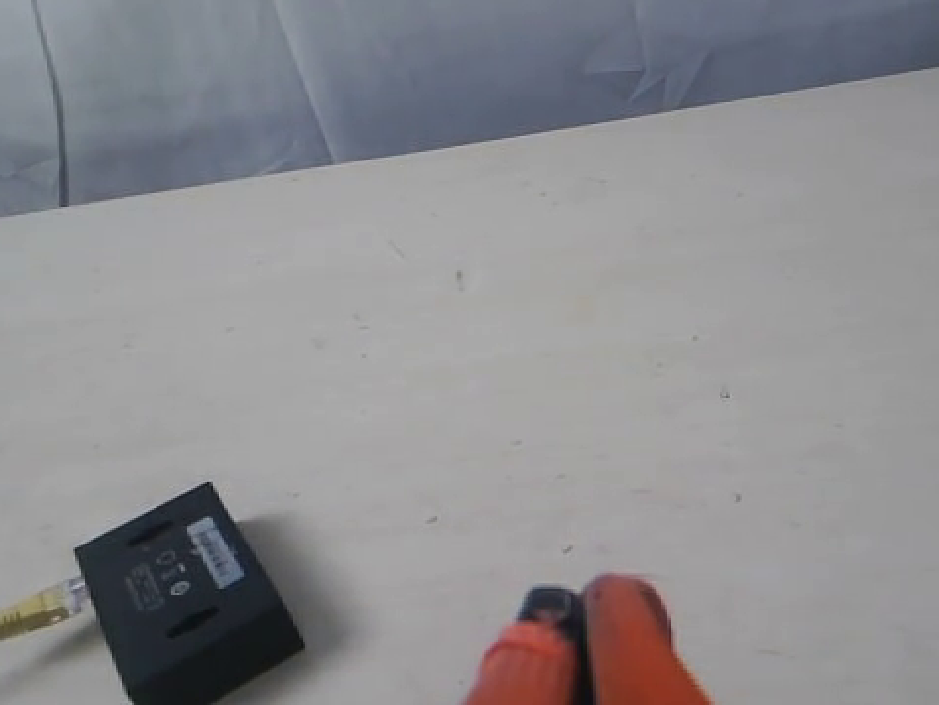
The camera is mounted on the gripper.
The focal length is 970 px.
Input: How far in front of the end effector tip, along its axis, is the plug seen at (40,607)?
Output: about 197 millimetres
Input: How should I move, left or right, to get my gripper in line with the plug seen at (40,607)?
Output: left
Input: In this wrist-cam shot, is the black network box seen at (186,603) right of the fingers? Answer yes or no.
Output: no
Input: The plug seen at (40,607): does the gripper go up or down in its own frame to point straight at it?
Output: down
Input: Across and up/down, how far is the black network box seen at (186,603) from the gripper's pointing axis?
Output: 130 millimetres left; 104 millimetres down
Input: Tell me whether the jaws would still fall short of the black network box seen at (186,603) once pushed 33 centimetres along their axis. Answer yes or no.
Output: no
